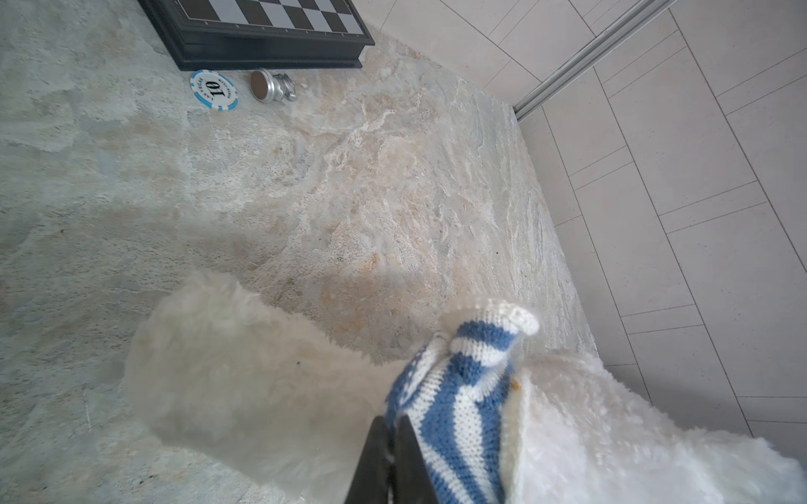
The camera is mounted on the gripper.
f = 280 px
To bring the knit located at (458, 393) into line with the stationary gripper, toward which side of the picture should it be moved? left
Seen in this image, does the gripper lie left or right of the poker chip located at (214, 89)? right
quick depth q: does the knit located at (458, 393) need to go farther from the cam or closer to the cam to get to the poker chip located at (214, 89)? farther
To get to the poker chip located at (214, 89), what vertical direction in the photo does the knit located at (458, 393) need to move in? up
